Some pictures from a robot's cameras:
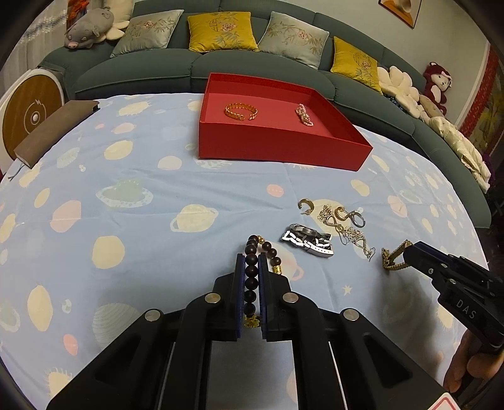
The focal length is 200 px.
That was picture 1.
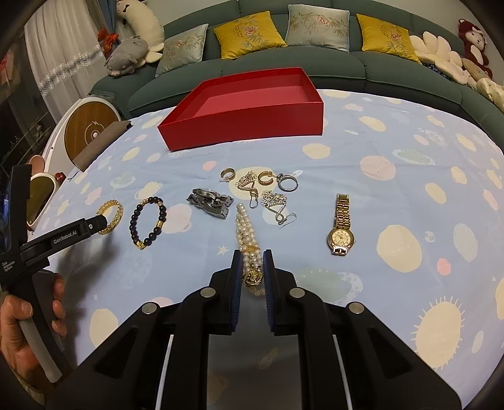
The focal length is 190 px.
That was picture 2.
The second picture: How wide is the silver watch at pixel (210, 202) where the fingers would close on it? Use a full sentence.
A gripper closing on the silver watch at pixel (210, 202) needs an opening of about 2.2 centimeters.
